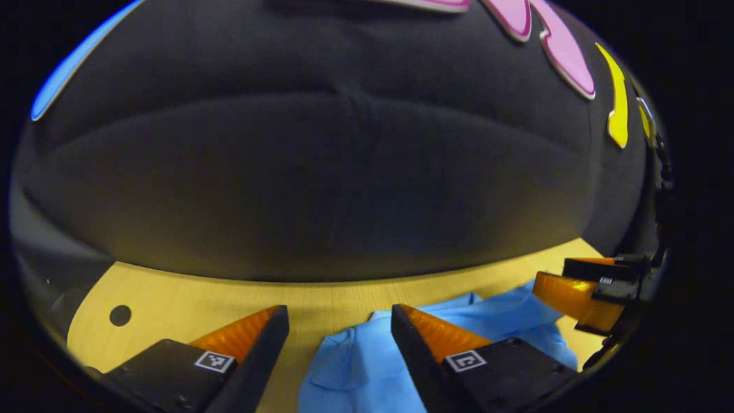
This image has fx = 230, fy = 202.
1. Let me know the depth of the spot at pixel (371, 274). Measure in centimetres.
27.5cm
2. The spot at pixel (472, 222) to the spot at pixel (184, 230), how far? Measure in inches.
11.5in
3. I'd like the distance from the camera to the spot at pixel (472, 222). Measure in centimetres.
21.7cm
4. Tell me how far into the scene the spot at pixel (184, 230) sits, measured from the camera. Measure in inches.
6.5in
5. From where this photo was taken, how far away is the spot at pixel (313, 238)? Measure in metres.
0.196m
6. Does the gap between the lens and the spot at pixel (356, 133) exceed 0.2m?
no
